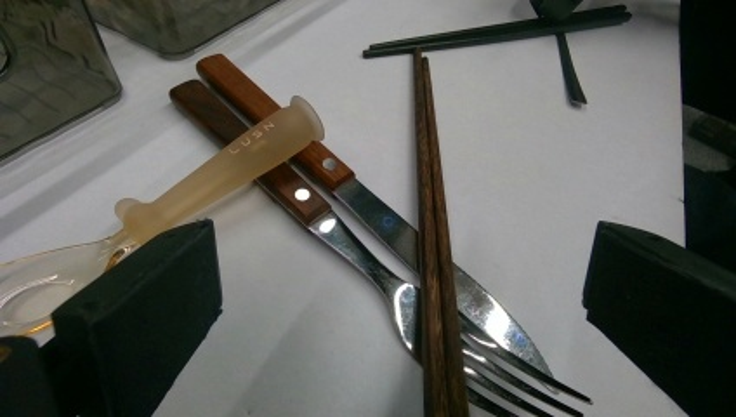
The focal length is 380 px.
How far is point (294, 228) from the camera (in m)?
0.15
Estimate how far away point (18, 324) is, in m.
0.11
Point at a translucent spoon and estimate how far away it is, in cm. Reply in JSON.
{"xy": [42, 278], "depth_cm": 12.3}
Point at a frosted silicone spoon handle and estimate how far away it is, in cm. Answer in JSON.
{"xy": [282, 134], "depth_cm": 14.3}
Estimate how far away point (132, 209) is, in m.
0.13
